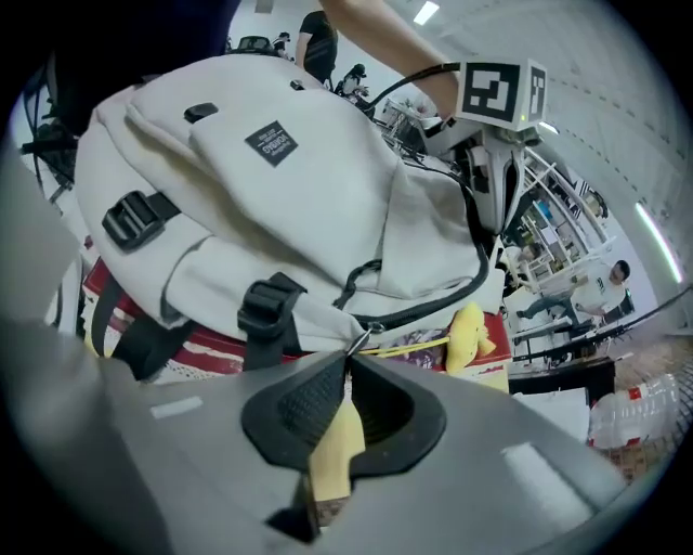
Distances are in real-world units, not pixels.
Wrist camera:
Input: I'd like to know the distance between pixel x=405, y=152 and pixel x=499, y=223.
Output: About 322.3 centimeters.
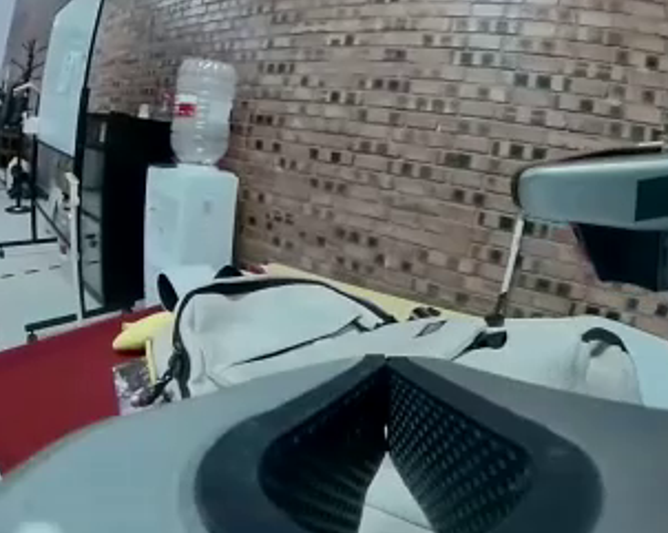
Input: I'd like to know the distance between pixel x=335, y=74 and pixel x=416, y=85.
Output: About 35.5 centimeters.
